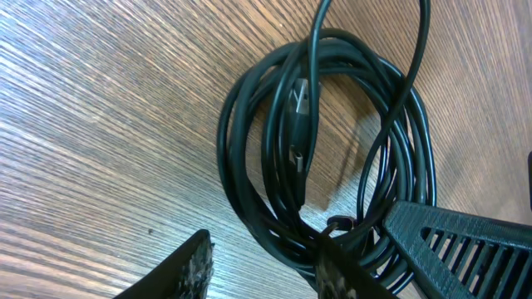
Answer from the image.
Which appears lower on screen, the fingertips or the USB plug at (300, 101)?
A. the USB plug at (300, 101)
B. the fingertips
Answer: B
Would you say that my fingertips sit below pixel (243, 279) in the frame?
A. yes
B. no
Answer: B
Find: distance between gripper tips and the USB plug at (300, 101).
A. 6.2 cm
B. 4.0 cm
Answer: A
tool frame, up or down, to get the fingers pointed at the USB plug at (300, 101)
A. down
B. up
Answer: B
